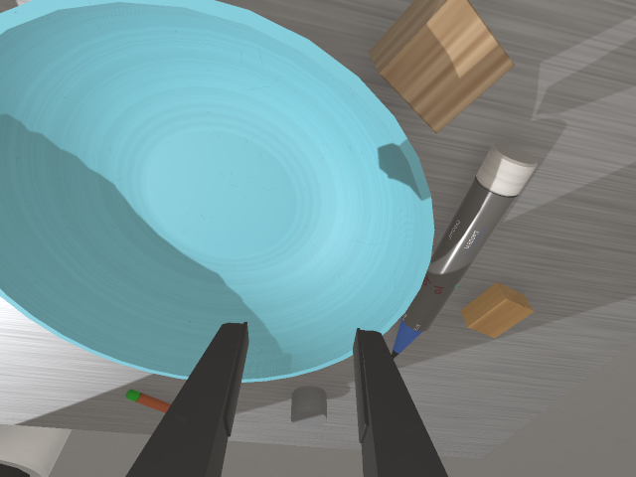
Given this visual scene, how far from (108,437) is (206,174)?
2569 mm

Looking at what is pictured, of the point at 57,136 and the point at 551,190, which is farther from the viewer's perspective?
the point at 551,190

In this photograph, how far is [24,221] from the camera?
5.52 inches

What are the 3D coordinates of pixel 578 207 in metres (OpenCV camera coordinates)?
(0.124, -0.015, 0.170)

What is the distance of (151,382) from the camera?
0.269 m

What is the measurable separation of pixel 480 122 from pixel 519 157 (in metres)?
0.020

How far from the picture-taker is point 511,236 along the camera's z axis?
0.181 meters

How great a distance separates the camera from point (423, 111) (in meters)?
0.112

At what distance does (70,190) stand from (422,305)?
0.172m

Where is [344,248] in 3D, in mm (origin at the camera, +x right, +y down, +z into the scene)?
(12, 5, 169)

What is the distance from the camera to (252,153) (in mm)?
147

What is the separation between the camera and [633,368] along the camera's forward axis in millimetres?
1653

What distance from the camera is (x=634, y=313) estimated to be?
221mm

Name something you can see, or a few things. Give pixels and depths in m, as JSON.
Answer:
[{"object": "bowl", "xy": [200, 187], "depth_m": 0.157}, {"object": "block", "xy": [439, 59], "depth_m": 0.102}, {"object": "marker", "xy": [466, 236], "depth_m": 0.159}, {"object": "pen", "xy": [147, 400], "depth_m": 0.277}, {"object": "cap", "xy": [309, 406], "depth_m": 0.262}]

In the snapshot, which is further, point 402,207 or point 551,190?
point 551,190

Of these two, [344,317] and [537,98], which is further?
[344,317]

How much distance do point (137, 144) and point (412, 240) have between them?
4.52 inches

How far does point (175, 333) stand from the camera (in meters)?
0.186
